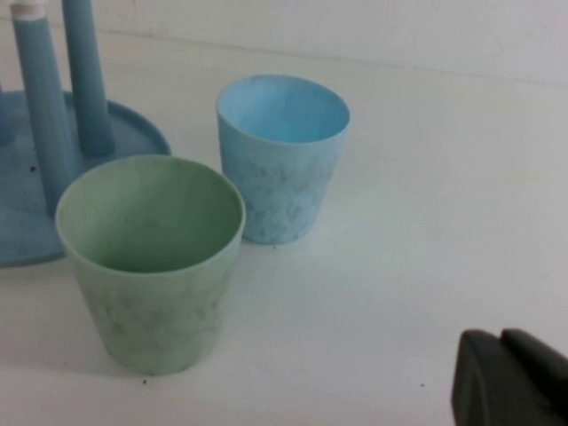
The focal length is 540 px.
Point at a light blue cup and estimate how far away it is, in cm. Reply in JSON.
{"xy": [281, 155], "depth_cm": 28.7}
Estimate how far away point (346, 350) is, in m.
0.29
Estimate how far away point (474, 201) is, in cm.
41.1
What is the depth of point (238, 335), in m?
0.29
